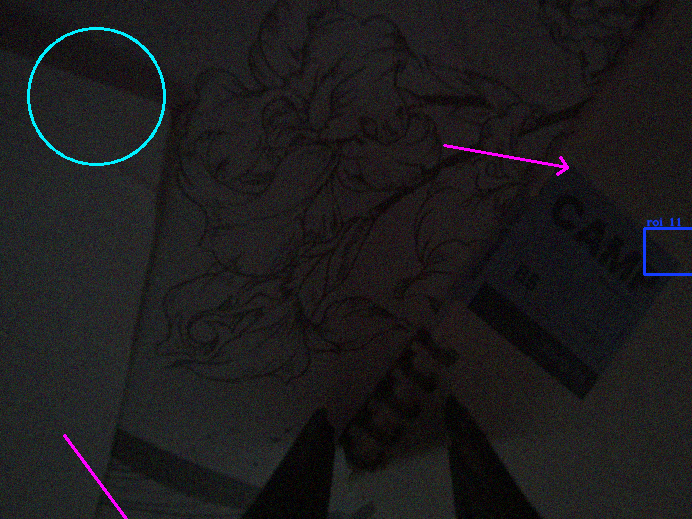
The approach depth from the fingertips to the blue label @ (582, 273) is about 2.7 centimeters.
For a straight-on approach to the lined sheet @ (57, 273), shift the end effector 10.0 centimeters left and 4.4 centimeters up.
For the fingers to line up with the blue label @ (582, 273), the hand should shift 6.5 centimeters right.
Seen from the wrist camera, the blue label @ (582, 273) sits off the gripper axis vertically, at 3.8 centimeters up.
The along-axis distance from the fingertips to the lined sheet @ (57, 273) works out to 1.4 centimeters.
